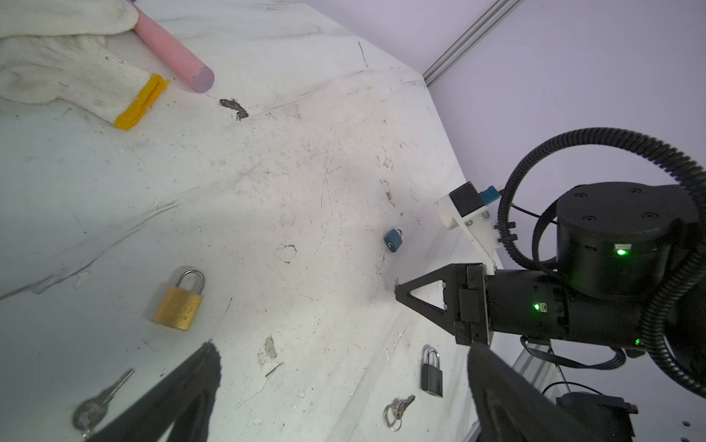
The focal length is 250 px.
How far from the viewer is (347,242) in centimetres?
32.2

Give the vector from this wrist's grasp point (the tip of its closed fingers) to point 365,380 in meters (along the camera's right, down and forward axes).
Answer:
(0.021, 0.113, 0.173)

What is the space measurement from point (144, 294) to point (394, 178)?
37.4 centimetres

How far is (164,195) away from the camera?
21.3cm

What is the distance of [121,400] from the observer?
0.515 feet

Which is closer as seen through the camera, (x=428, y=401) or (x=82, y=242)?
(x=82, y=242)

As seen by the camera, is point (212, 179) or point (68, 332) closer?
point (68, 332)

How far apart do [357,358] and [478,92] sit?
72.2 cm

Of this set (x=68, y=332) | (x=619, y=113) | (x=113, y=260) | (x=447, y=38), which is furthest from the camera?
(x=447, y=38)

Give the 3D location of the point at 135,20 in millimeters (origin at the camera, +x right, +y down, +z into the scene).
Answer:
(-197, -172, 231)

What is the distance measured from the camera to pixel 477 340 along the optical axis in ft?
0.71

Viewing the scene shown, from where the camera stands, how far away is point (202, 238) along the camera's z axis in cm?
21.9

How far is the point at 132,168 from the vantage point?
8.11 inches

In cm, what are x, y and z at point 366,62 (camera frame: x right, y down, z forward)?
(4.4, -31.9, 54.5)

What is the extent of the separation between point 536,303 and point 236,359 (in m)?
0.26

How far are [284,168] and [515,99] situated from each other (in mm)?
638

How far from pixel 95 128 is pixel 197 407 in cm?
23.1

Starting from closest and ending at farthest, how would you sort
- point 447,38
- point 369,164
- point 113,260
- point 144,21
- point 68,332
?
1. point 68,332
2. point 113,260
3. point 144,21
4. point 369,164
5. point 447,38

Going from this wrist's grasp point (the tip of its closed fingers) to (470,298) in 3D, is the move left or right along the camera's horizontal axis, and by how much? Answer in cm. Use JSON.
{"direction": "right", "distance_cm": 11.3}

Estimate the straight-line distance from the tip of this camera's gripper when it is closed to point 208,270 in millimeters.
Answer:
168

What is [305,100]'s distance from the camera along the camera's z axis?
0.37 metres

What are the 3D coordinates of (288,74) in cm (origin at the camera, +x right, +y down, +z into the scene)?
(-8.7, -19.8, 36.9)

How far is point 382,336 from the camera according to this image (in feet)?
0.99

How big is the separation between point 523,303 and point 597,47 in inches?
24.31

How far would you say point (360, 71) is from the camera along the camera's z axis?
1.679 ft

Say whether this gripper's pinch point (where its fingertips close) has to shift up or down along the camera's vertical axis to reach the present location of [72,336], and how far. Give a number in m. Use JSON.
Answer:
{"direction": "down", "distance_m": 0.018}

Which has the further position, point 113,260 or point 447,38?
point 447,38
